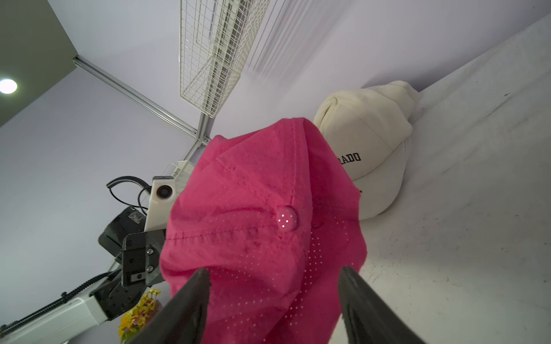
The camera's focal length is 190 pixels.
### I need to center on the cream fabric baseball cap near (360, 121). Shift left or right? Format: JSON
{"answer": "right"}

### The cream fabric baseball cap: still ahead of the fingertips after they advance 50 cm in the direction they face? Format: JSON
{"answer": false}

